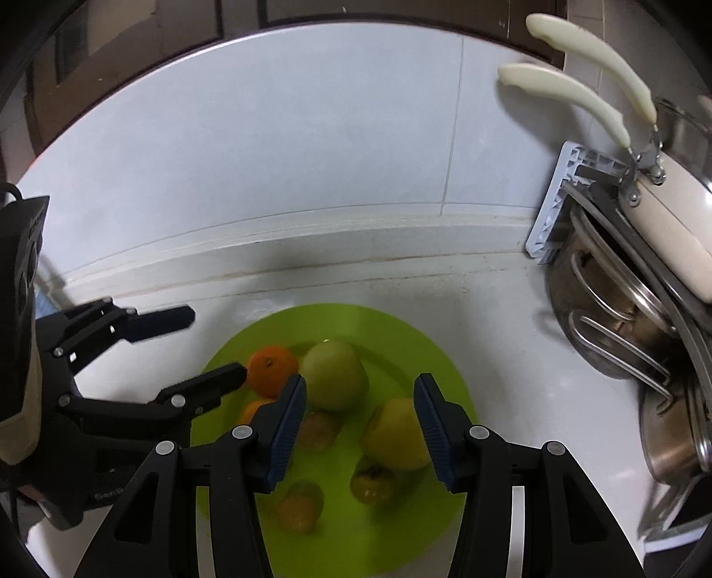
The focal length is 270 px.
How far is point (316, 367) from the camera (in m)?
0.173
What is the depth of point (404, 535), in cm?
12.8
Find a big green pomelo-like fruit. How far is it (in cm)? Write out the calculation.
Location: (332, 370)
Edge pixels: (324, 341), (344, 410)
Size in pixels = √((344 - 324)² + (410 - 341)²) = 72 px
Actual size ≈ 4.9 cm
Depth = focal length · actual size / size in pixels = 270 · 4.9 / 72 = 18.4 cm
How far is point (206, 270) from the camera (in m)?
0.284
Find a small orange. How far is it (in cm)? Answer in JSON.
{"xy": [273, 364], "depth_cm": 18.4}
